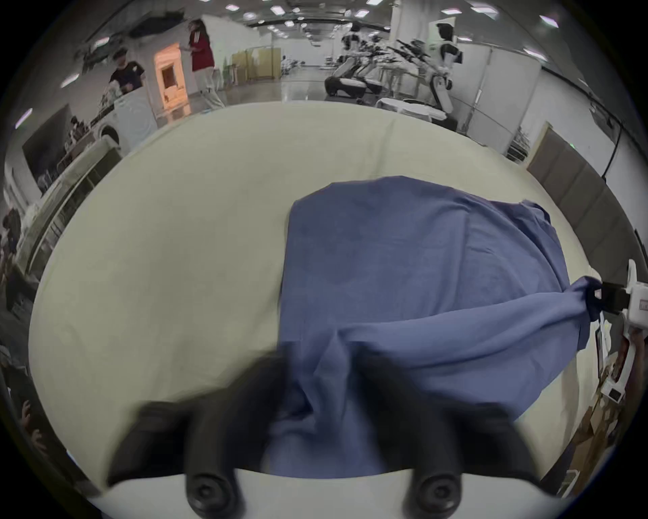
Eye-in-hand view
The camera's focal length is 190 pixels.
Camera-to-point at [294, 238] range in cm?
Answer: 18.7cm
Is the point at [201, 137] less than 60cm away from where the picture was taken?
Answer: yes
Which is closer to the camera if you compare the point at [337, 253] and the point at [249, 183]?
Answer: the point at [337, 253]
Is the point at [163, 261] nearer the camera than the point at [298, 390] is?
Answer: no
What is the distance between the camera and the point at [189, 289] in cm?
Answer: 15.1cm
